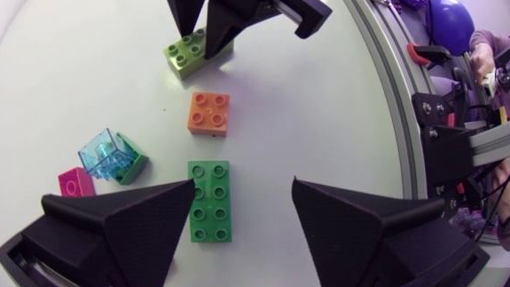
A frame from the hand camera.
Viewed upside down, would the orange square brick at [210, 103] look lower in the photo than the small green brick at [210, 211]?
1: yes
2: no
1
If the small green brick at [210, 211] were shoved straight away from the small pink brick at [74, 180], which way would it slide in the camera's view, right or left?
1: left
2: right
2
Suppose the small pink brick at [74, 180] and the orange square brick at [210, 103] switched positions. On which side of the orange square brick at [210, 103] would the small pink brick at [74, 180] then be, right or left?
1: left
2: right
2
